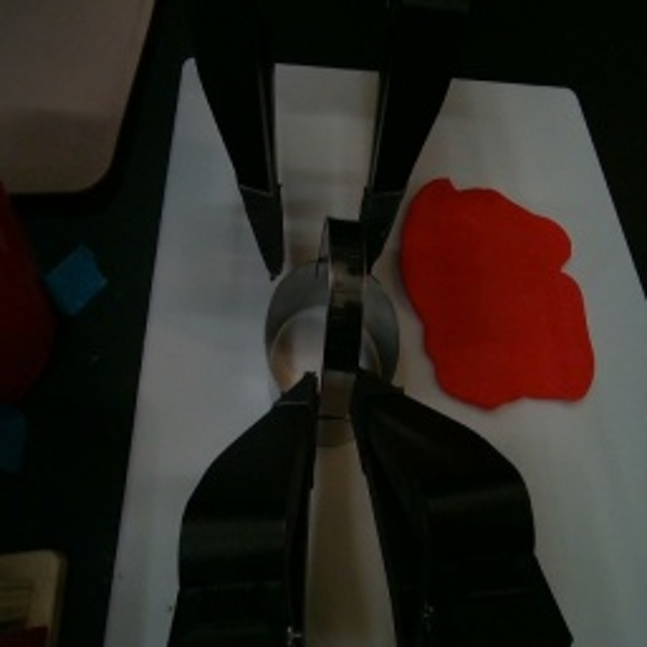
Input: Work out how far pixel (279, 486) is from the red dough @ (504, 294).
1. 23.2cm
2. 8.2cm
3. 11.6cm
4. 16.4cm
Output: 4. 16.4cm
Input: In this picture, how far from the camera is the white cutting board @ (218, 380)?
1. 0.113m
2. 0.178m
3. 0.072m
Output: 2. 0.178m
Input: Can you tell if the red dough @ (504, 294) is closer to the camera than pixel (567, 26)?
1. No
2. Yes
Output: 2. Yes
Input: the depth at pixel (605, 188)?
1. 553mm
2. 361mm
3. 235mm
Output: 3. 235mm
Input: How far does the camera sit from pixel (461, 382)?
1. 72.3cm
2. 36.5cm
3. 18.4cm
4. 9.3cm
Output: 3. 18.4cm
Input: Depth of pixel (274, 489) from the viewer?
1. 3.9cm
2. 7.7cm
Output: 2. 7.7cm
